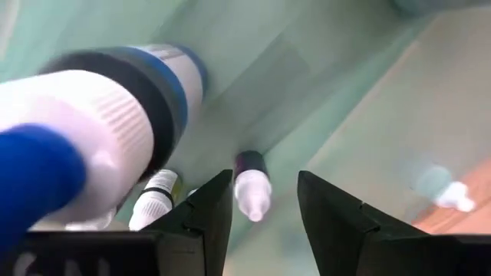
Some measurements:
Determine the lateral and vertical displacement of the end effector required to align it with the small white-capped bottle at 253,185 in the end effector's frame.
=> That's 7 mm to the left and 3 mm down.
